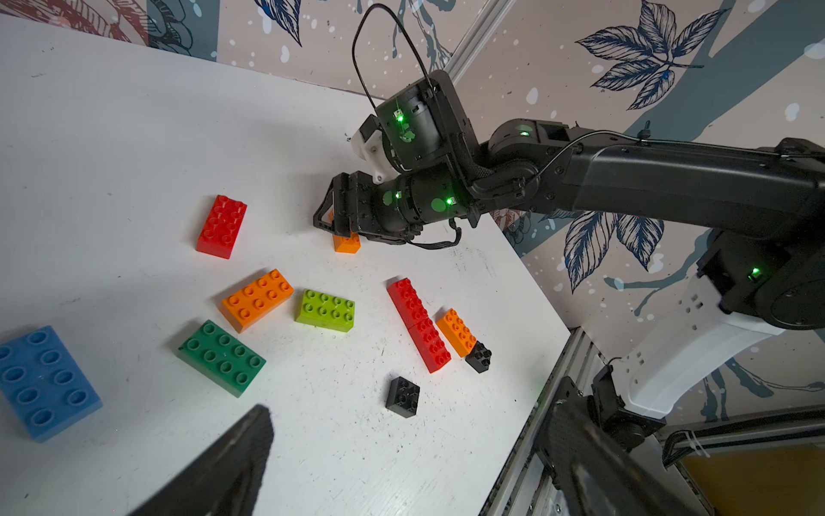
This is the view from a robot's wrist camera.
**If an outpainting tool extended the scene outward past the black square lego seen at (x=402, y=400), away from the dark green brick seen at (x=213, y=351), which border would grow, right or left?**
right

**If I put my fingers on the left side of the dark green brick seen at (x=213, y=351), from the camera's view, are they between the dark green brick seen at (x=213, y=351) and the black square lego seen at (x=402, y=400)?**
no

